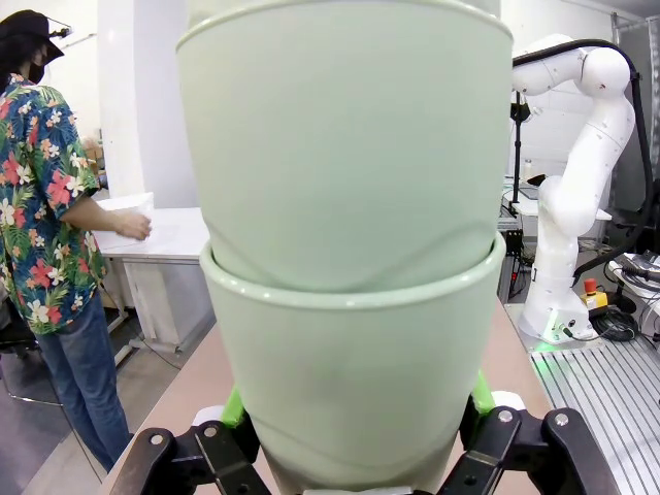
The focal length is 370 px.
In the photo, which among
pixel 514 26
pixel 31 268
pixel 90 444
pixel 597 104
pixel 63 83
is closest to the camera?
pixel 597 104

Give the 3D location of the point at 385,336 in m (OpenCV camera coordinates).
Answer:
(0.011, 0.016, 0.073)

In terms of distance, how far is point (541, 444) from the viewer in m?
0.080

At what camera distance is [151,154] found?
1.776m

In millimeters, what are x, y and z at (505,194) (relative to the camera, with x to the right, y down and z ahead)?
(1153, -402, 2285)

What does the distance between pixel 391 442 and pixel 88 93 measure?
11.141ft

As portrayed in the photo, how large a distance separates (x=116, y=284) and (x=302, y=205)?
9.391ft

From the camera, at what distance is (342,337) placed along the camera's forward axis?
7.3cm

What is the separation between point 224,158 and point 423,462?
0.096 meters

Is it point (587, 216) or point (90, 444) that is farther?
point (90, 444)

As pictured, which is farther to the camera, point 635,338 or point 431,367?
point 635,338

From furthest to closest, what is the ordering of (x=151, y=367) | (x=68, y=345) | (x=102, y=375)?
(x=151, y=367), (x=102, y=375), (x=68, y=345)

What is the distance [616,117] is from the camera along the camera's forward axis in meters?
0.572

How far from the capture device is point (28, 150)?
660 mm

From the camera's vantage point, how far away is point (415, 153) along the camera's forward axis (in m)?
0.061

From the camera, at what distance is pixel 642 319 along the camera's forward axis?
802mm

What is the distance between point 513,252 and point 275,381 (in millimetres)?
2159

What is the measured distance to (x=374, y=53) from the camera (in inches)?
2.09

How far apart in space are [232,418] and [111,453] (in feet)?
4.718

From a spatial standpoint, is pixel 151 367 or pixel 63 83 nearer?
pixel 151 367

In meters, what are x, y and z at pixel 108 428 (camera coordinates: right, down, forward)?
(-0.776, 0.603, 1.039)

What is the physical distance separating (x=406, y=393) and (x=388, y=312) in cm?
2.2

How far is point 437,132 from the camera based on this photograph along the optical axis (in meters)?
0.061
